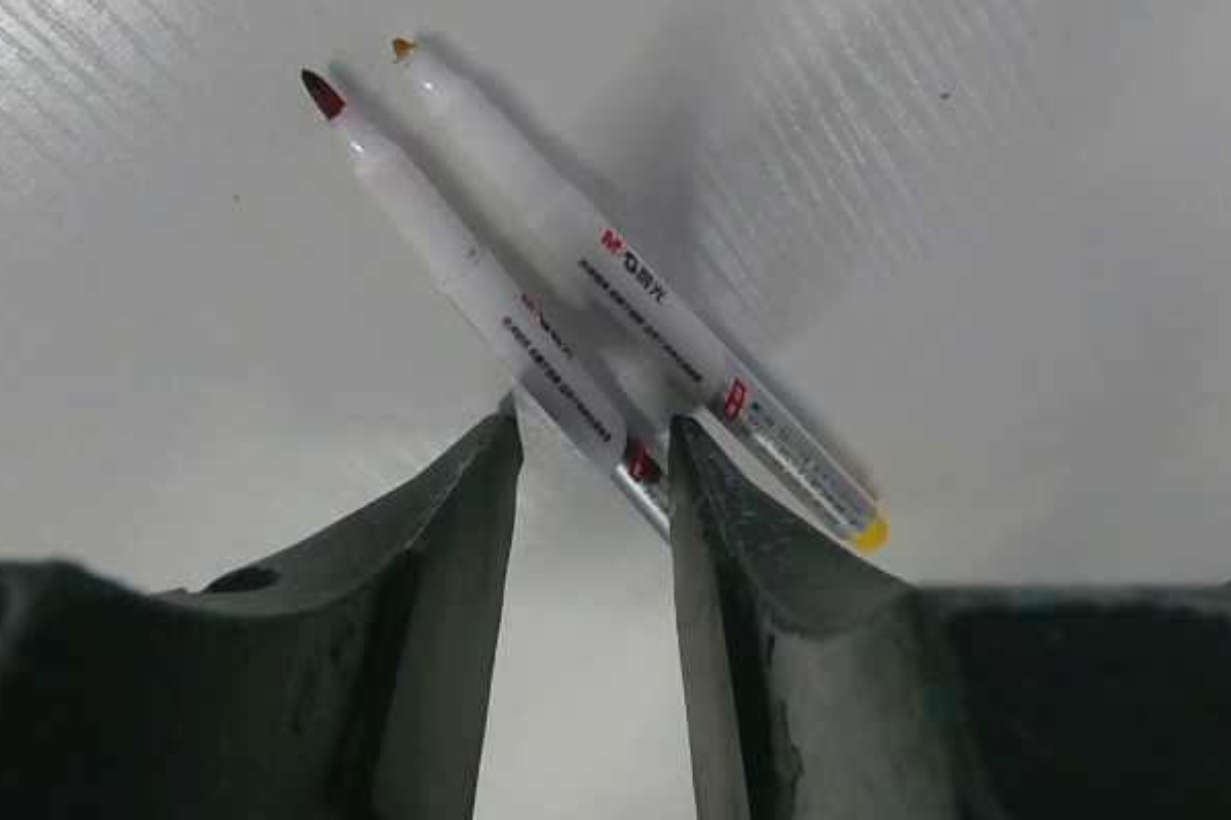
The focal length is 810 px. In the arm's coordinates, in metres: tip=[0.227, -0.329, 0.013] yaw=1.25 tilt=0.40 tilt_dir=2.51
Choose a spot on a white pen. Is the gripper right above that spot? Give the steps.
White pen: at (469, 274)
Spot straight below the gripper: (631, 433)
Error right in the picture ≈ -0.026 m
Error up in the picture ≈ 0.034 m
Picture right, in the arm's axes = (cos(yaw), sin(yaw)) = (cos(1.25), sin(1.25)) = (0.315, 0.949)
Picture up, in the arm's axes = (-sin(yaw), cos(yaw)) = (-0.949, 0.315)
Move = error right * picture right + error up * picture up = -0.026 * (0.315, 0.949) + 0.034 * (-0.949, 0.315) = (-0.040, -0.014) m
Target = tip + move = (0.227, -0.329) + (-0.040, -0.014) = (0.187, -0.343) m
Distance to move = sqrt((-0.040)^2 + (-0.014)^2) = 0.042 m
Lined up (within 0.02 m)? 0.042 >= 0.02, so no
